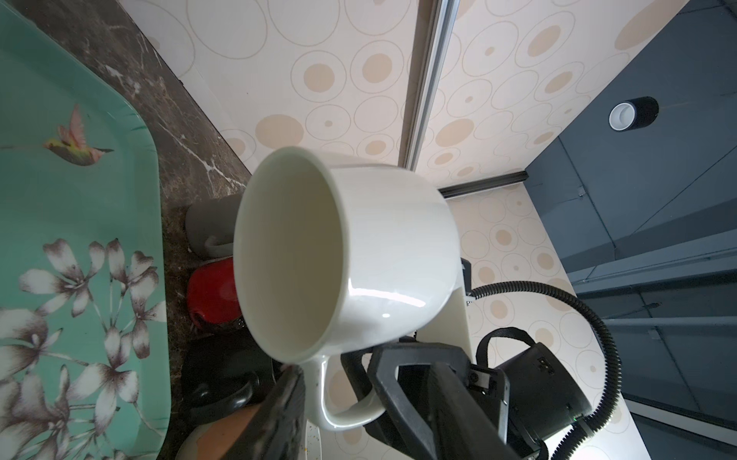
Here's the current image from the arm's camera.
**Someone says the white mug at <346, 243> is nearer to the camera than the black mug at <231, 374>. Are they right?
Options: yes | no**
yes

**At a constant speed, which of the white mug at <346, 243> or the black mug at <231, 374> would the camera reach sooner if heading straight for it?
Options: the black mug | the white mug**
the white mug

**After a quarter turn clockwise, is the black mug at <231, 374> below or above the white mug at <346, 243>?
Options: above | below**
above

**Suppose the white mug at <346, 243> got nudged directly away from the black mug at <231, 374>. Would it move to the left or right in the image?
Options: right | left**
right

